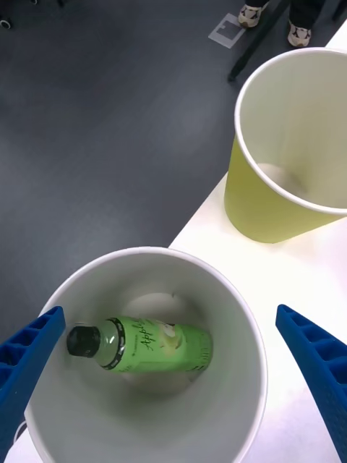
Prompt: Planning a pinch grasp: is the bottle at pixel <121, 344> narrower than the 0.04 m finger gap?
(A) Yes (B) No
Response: (B)

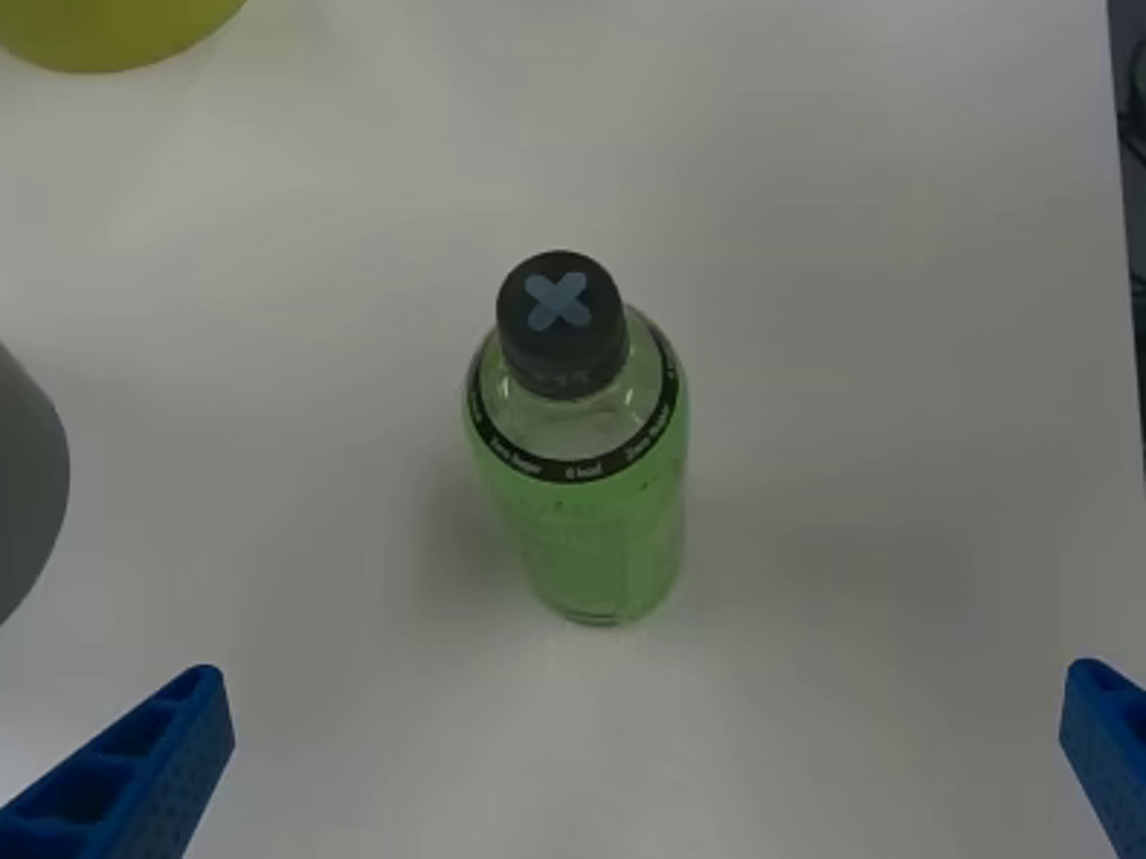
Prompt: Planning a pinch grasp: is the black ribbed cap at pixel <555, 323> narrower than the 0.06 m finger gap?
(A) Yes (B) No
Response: (A)

